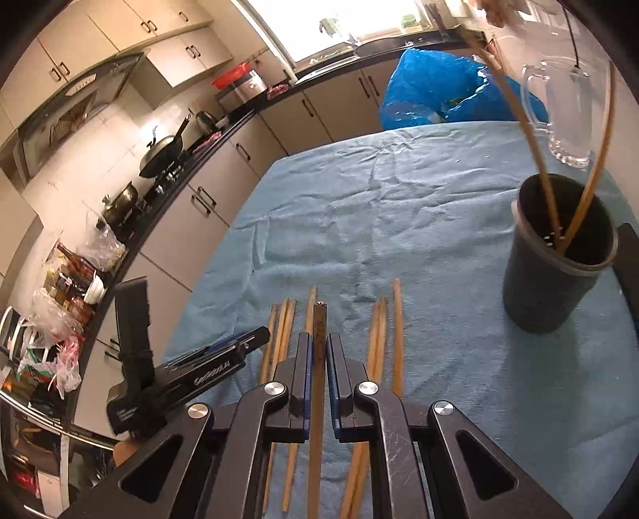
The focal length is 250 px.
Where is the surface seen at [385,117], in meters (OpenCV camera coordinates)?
(0.181, -0.411, 0.517)

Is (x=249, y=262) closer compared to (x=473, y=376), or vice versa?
(x=473, y=376)

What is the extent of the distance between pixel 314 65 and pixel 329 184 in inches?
66.89

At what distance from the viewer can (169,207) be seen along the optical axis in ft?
2.943

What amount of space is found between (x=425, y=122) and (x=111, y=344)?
1260 millimetres

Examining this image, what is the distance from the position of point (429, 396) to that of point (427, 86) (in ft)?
2.309

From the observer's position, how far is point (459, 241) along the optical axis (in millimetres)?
220

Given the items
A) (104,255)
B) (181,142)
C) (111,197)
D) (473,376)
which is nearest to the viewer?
(473,376)

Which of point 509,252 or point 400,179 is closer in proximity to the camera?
point 509,252

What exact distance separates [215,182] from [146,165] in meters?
0.423

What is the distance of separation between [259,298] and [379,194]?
0.213 meters

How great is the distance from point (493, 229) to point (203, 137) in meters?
1.932

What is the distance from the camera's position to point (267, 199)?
460 millimetres

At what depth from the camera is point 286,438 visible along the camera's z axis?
0.222ft

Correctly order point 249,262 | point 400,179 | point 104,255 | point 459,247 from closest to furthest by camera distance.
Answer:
point 459,247, point 400,179, point 249,262, point 104,255

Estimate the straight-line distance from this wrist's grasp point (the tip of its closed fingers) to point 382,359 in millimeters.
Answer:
92

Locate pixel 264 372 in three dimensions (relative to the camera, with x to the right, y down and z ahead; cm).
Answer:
(-5.3, 10.1, 24.1)

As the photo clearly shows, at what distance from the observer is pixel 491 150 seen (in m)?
0.258

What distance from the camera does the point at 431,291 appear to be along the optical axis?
20.9 centimetres

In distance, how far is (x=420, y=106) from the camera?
49.7cm

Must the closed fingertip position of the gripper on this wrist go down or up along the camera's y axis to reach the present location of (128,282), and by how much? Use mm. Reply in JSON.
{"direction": "up", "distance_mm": 32}

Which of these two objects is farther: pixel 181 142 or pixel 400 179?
pixel 181 142

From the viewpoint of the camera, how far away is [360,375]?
90mm

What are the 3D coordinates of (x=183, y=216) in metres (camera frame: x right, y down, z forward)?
(-0.588, -0.266, 0.959)

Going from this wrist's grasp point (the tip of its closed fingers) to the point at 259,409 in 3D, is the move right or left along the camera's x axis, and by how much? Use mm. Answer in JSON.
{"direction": "left", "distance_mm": 19}

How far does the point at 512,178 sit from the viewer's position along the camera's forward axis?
0.218 metres

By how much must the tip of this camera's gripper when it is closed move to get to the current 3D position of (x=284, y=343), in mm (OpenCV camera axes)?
(-32, 33, 119)
